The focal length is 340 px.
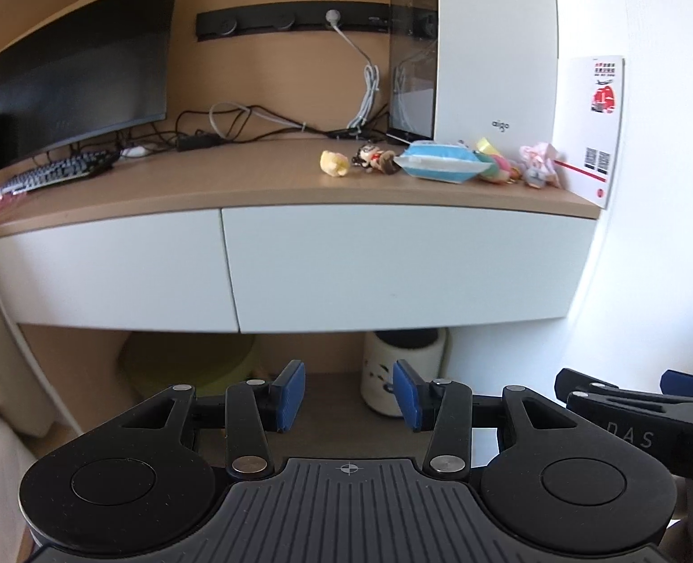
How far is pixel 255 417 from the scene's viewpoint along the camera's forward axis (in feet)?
0.258

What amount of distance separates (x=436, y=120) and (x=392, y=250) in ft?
0.707

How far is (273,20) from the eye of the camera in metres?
0.630

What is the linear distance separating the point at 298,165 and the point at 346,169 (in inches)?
4.27

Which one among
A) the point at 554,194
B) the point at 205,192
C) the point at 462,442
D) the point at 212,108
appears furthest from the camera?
the point at 212,108

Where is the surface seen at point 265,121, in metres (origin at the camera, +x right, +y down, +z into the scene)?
(-0.201, -0.403, 0.770)

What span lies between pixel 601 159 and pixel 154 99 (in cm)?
85.7

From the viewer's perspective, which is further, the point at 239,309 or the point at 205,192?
the point at 239,309

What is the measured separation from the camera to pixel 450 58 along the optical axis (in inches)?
15.00

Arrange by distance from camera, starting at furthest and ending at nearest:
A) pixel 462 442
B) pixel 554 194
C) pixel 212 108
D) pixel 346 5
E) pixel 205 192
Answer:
1. pixel 212 108
2. pixel 346 5
3. pixel 554 194
4. pixel 205 192
5. pixel 462 442

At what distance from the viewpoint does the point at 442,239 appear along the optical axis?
36.0 cm

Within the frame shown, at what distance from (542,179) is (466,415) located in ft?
1.356

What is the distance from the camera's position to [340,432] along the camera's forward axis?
0.961 meters

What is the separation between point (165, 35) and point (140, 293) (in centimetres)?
62.4

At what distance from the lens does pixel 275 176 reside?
37.2 centimetres

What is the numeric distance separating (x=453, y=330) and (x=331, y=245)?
26.21 inches

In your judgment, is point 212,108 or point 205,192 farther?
point 212,108

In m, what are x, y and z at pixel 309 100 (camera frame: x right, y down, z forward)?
(-0.090, -0.449, 0.754)

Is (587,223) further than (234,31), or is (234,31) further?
(234,31)

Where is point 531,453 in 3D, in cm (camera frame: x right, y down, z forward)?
(4.1, 3.7, 5.9)

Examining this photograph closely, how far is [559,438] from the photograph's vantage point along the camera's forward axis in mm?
62

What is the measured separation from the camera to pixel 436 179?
36.1 centimetres

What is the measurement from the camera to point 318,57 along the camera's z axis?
0.701 meters
